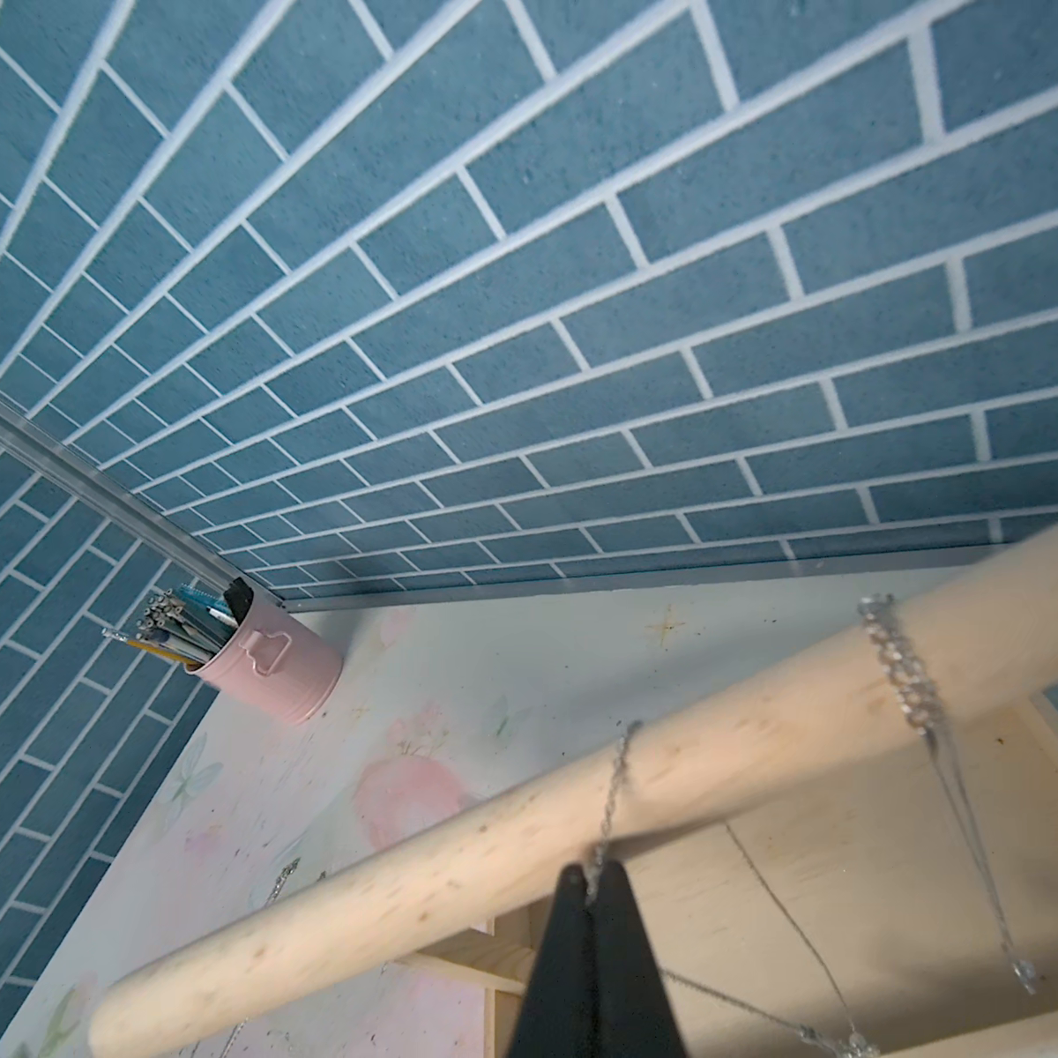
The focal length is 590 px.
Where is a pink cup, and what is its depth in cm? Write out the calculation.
Location: (273, 666)
Opposite edges: (232, 636), (321, 704)
Size in pixels = √((321 − 232)² + (704 − 636)²) = 112 px
Physical size ≈ 11.3 cm
Distance = focal length × physical size ÷ size in pixels = 590 × 11.3 ÷ 112 = 59.5 cm
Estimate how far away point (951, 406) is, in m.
0.305
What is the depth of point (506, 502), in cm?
50.3
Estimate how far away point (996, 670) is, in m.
0.082
